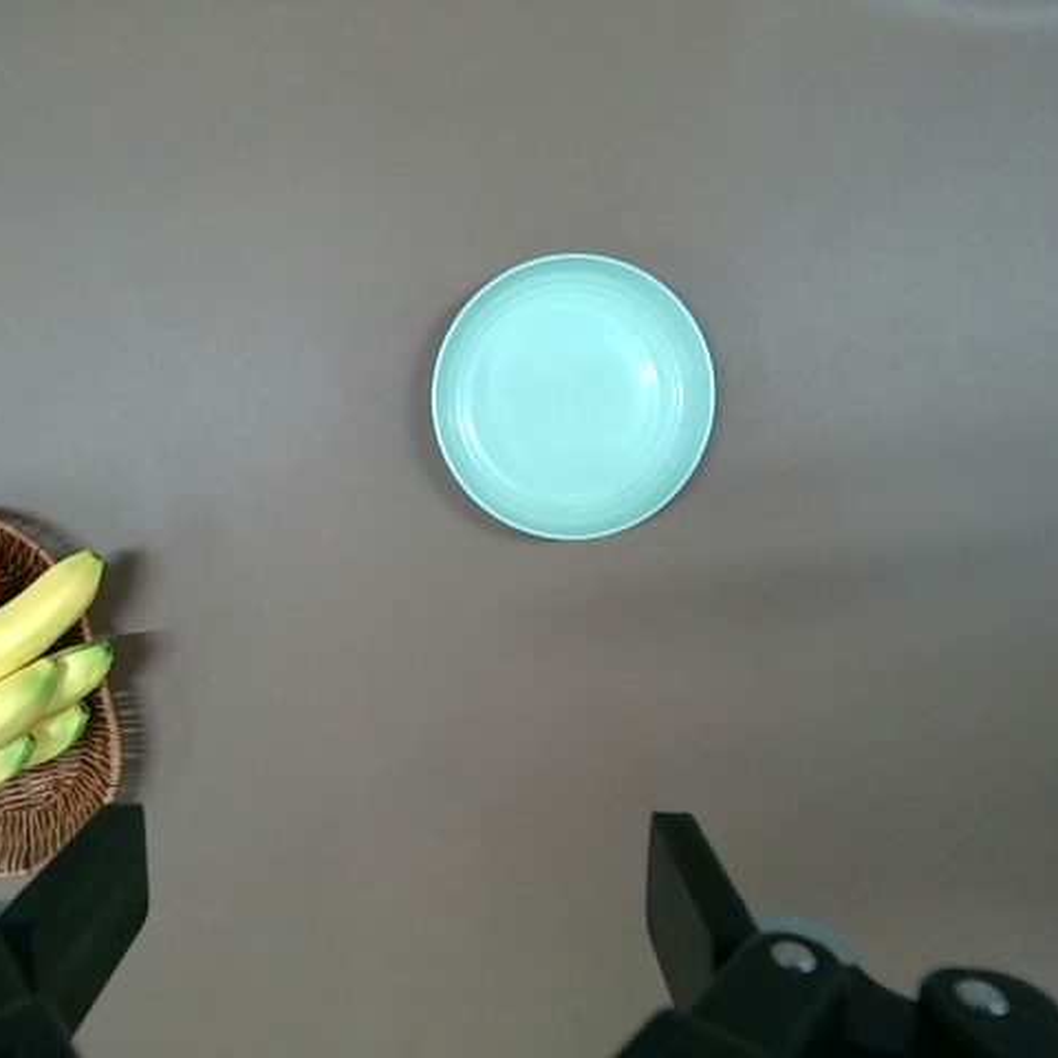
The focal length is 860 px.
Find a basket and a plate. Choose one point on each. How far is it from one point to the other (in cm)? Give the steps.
Basket: at (7, 832), depth ≈ 64.9 cm
Plate: at (574, 373), depth ≈ 61.5 cm
Offset across the image ≈ 54.9 cm
Depth offset = 64.9 - 61.5 = 3.4 cm
Total distance = √(offset across the image² + depth offset²) = √(54.9² + 3.4²) = 55.0 cm
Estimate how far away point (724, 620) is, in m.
0.643
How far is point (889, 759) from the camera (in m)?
0.656
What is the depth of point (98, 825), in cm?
14.0
